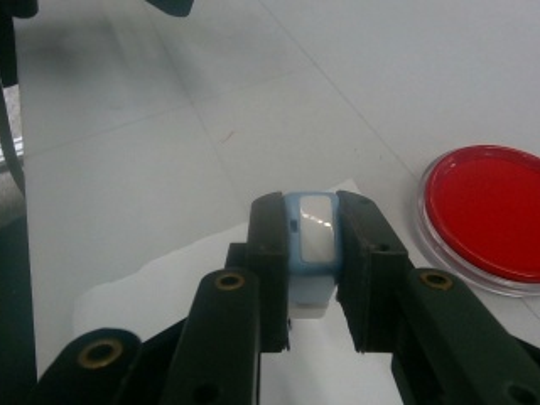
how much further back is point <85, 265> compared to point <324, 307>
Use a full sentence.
The depth of point <85, 265> minus the depth of point <324, 307> comes out to 7.2 centimetres.
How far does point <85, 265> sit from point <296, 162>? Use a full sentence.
Measured in 3D, the distance from point <296, 162> to point <85, 265> is 12.1 centimetres.
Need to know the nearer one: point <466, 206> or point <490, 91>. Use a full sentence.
In this photo, of point <466, 206> and point <490, 91>, the one closer to the camera is point <466, 206>.
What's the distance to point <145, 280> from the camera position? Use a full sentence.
Relative to the camera, point <145, 280> sits at a depth of 17.1 centimetres.
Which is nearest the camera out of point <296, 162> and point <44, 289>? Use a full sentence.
Comparing how far point <296, 162> and point <44, 289> are from the camera, the nearer is point <44, 289>.
